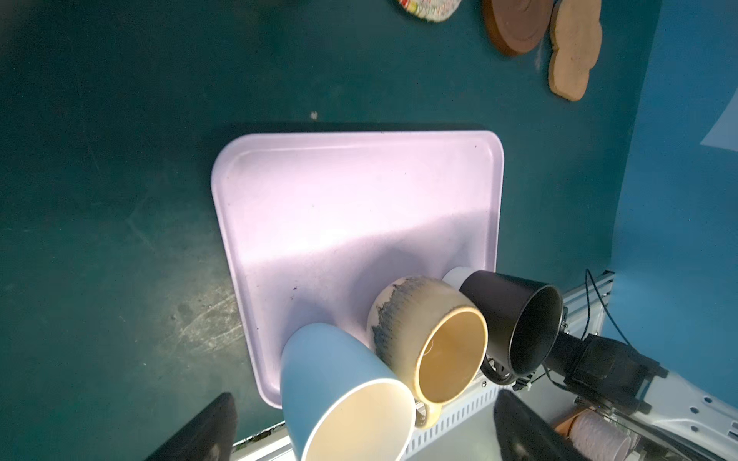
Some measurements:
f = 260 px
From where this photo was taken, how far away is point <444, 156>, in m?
0.275 m
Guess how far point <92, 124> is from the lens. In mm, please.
147 mm
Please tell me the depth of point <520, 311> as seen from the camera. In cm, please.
23.4 cm
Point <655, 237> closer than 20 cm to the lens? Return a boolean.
False
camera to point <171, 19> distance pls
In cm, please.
15.4 cm
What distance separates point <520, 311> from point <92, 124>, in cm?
33.0 cm
